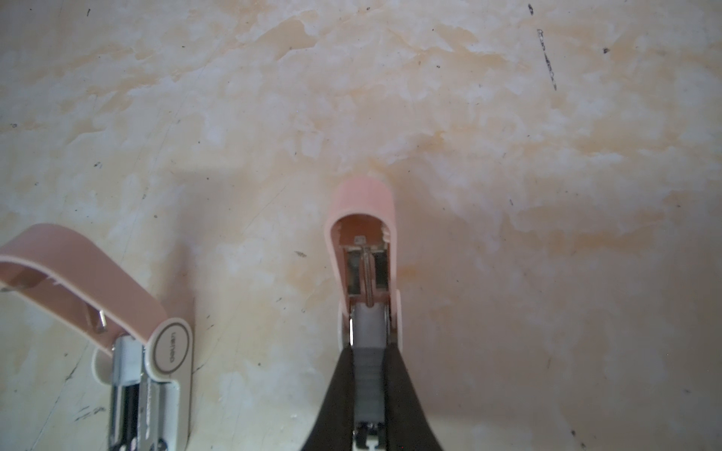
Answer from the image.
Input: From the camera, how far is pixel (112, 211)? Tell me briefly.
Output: The distance from the camera to pixel (112, 211) is 0.155 metres.
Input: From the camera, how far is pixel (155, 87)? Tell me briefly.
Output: The distance from the camera to pixel (155, 87) is 0.173 metres.
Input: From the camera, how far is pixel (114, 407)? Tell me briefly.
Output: The distance from the camera to pixel (114, 407) is 0.112 metres.
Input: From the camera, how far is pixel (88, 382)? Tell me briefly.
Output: The distance from the camera to pixel (88, 382) is 0.133 metres.
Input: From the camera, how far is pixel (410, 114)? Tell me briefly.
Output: The distance from the camera to pixel (410, 114) is 0.154 metres.
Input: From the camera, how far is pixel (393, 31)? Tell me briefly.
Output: The distance from the camera to pixel (393, 31) is 0.168 metres.
